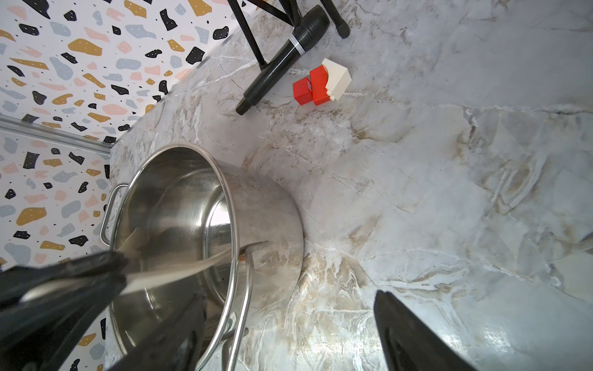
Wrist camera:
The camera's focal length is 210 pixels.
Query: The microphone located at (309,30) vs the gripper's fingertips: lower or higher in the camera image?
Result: In the camera image, the microphone located at (309,30) appears higher than the gripper's fingertips.
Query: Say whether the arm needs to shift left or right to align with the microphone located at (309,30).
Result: Should be right.
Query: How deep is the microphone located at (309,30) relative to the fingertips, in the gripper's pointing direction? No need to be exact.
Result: Roughly 37 centimetres ahead of the tips.
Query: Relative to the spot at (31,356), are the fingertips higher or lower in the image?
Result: The fingertips are higher in the image.
